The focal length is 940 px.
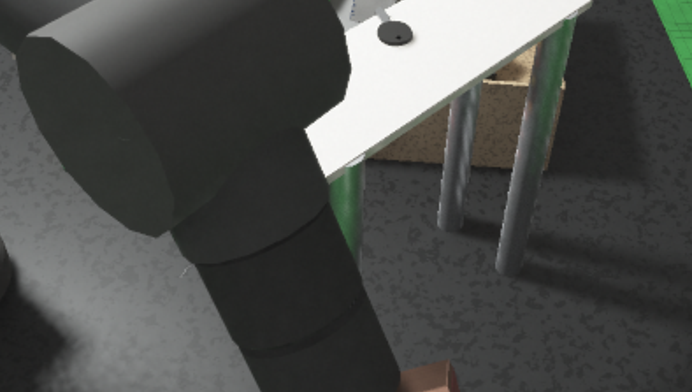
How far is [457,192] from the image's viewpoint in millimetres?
916

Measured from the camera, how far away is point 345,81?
40.9cm

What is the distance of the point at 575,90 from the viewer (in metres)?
1.11

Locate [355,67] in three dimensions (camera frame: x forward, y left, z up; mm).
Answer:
(648, -7, 89)

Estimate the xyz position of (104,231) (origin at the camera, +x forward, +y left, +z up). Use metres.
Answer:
(0.962, 0.240, -0.034)

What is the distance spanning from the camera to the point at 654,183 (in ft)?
3.31

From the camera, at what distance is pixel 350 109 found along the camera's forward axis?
0.62 metres

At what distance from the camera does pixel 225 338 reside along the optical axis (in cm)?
87.5

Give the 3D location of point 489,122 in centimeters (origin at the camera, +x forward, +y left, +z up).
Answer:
(97.6, -15.2, 7.8)

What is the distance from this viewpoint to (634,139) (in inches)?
41.51

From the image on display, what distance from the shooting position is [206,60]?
355 mm

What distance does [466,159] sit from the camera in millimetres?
883
